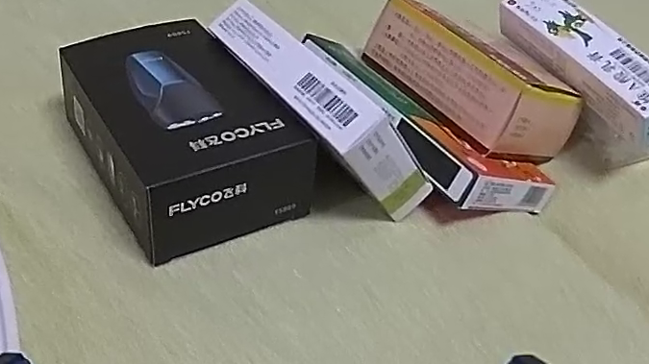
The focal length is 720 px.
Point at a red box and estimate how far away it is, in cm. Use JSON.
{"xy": [495, 193], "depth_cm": 33.6}
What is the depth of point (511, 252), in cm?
33.4
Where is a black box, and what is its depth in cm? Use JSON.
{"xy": [186, 134], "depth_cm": 29.7}
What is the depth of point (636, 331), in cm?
30.4
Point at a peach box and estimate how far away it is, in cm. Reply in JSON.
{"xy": [468, 77], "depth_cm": 35.1}
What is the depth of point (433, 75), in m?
0.369
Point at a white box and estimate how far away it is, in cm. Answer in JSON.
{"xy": [308, 104], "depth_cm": 30.3}
